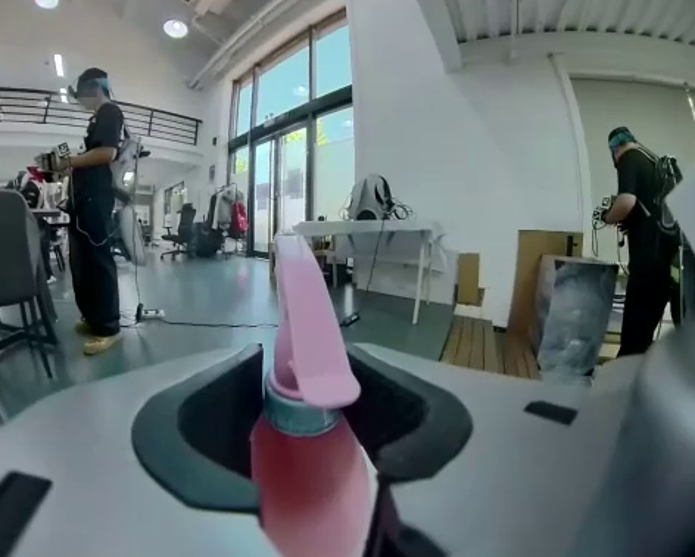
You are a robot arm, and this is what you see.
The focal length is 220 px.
(1) How far off is the standing person @ column 100, row 212 from whoever took this picture? Roughly is fine.
Solution: 0.6 meters
(2) Find the distance between point column 404, row 130 and the standing person @ column 100, row 212. Roughly is fine.
Solution: 2.7 meters
(3) How far into the scene is point column 364, row 202, counting from the camera? Roughly is fine.
Solution: 1.7 meters
(4) Determine whether point column 483, row 149 is positioned farther from the camera than point column 283, row 117.
Solution: nope
(5) distance point column 283, row 117 and point column 483, row 149
Roughly is fine.
Solution: 3.1 meters
(6) Where along the depth axis is point column 410, row 100, counting from the camera? Roughly is fine.
Solution: 2.0 meters
(7) depth from camera for point column 404, row 130
Roughly is fine.
Solution: 2.1 meters
(8) What's the distance from my viewpoint to point column 187, row 179? Roughly is fine.
Solution: 4.6 meters
